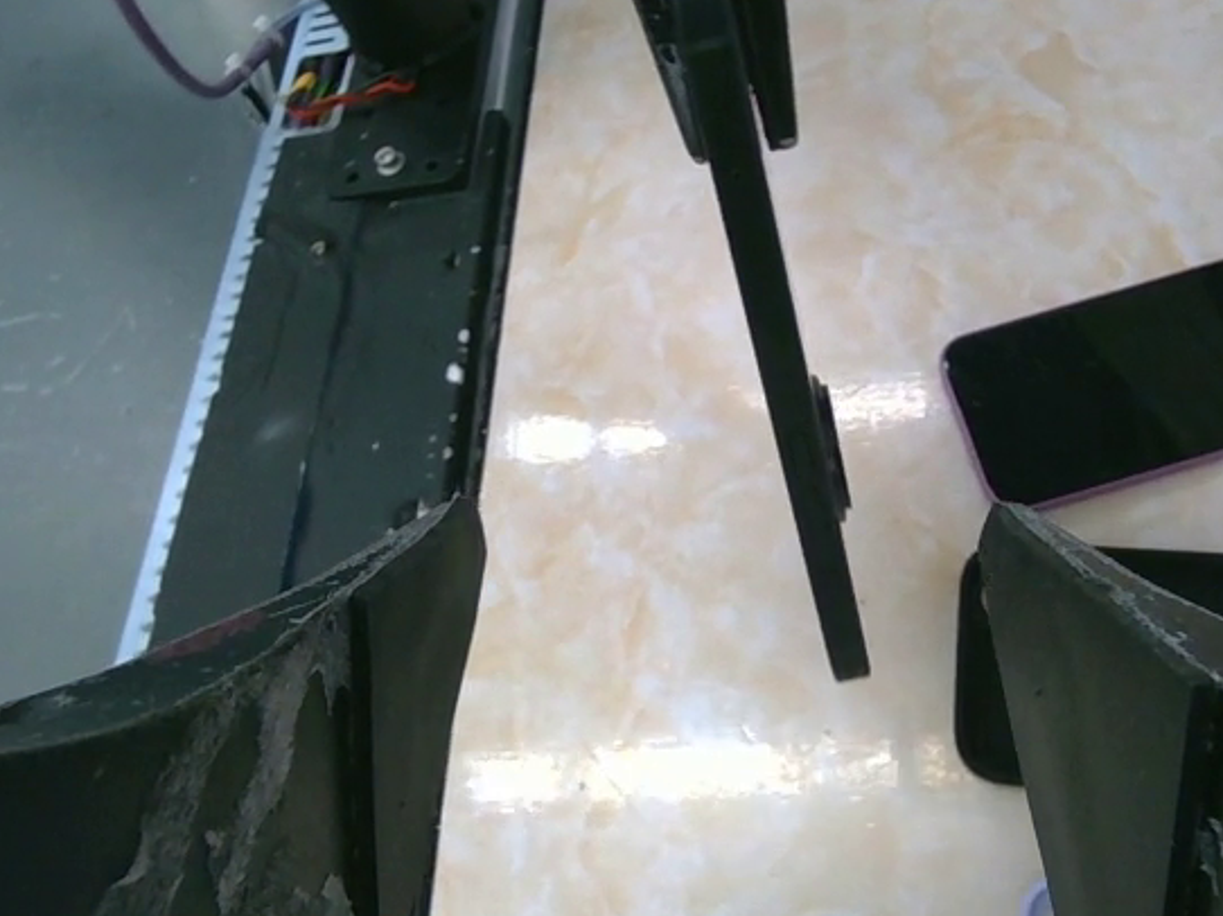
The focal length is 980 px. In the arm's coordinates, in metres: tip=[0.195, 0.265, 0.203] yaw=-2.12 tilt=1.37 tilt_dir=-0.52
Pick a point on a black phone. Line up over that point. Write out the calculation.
Black phone: at (1206, 362)
Spot straight below the gripper: (834, 741)
Error right in the image ≈ 0.137 m
Error up in the image ≈ 0.121 m
Image right, in the arm's axes = (cos(yaw), sin(yaw)) = (cos(-2.12), sin(-2.12)) = (-0.522, -0.853)
Image up, in the arm's axes = (-sin(yaw), cos(yaw)) = (0.853, -0.522)
Move = error right × image right + error up × image up = 0.137 × (-0.522, -0.853) + 0.121 × (0.853, -0.522) = (0.032, -0.180) m
Goal = tip + move = (0.195, 0.265) + (0.032, -0.180) = (0.227, 0.085) m
Distance to move = √(0.032² + (-0.180)²) = 0.183 m
Lined up already (within 0.02 m)? 0.183 ≥ 0.02, so no
